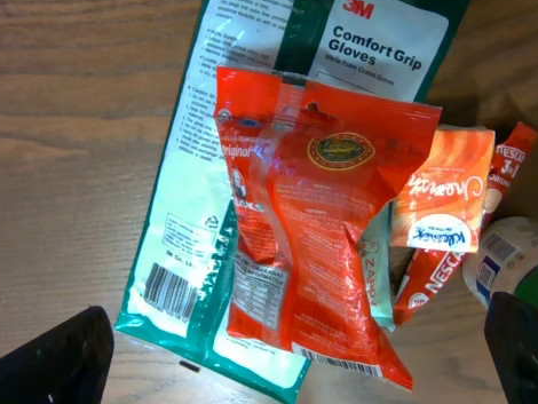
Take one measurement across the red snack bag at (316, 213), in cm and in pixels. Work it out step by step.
Real size: about 13.0 cm
Endpoints: (302, 353), (329, 87)
Size in the image = sqrt((329 - 302)^2 + (353 - 87)^2) = 267 px
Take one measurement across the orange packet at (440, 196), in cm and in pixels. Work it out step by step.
Real size: about 7.2 cm
Endpoints: (432, 248), (452, 127)
Size in the image = sqrt((452 - 432)^2 + (248 - 127)^2) = 123 px
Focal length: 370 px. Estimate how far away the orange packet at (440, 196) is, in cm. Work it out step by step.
Depth = focal length * real size / size in the image = 370 * 7.2 / 123 = 21.7 cm
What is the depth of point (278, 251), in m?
0.186
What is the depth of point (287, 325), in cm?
18.3
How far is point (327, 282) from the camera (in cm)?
16.2
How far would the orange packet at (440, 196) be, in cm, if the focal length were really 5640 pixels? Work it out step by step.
Depth = focal length * real size / size in the image = 5640 * 7.2 / 123 = 330.1 cm
